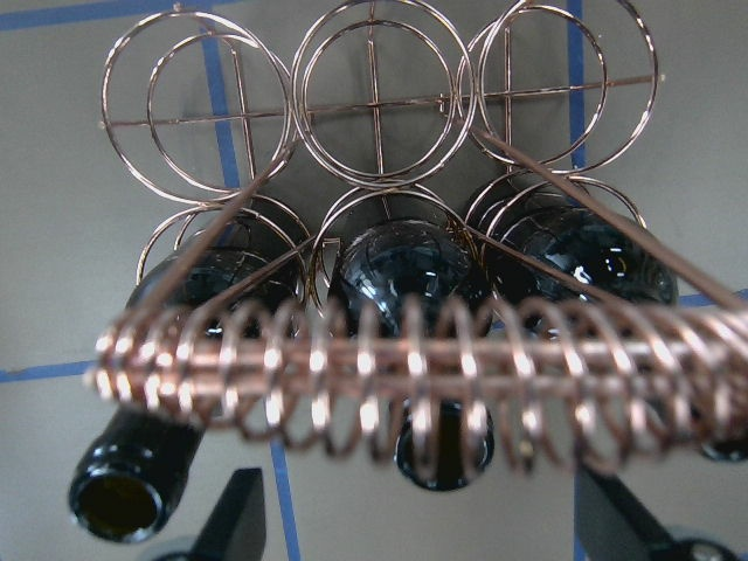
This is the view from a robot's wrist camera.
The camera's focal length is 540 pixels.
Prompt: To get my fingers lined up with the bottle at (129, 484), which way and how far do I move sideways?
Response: 7.5 cm to the left.

